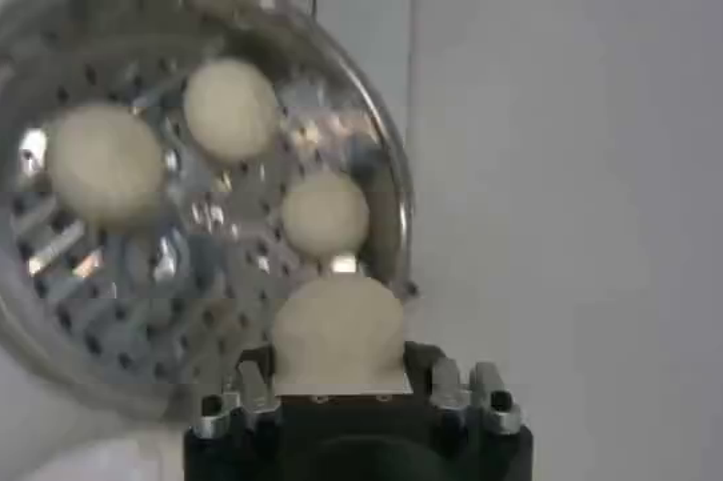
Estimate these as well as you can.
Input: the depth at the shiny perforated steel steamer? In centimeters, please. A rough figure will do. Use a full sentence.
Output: Looking through the camera, the shiny perforated steel steamer is about 30 centimeters away.
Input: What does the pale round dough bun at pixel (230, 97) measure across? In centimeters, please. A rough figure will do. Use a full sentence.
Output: The breadth of the pale round dough bun at pixel (230, 97) is about 7 centimeters.
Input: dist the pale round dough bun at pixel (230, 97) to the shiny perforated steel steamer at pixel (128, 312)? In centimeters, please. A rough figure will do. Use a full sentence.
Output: The estimated distance from the shiny perforated steel steamer at pixel (128, 312) to the pale round dough bun at pixel (230, 97) is 17 centimeters.
